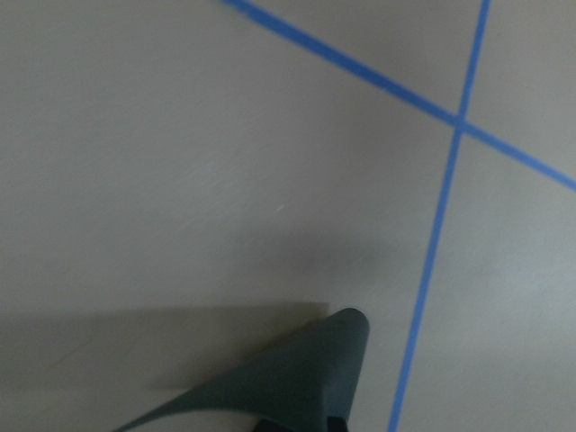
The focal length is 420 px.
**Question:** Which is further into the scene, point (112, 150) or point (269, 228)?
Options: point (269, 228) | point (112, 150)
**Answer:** point (269, 228)

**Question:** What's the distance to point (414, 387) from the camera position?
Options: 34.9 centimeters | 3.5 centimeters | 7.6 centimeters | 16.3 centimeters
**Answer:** 34.9 centimeters

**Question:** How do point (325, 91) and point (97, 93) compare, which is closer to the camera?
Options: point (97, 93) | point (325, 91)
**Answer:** point (97, 93)

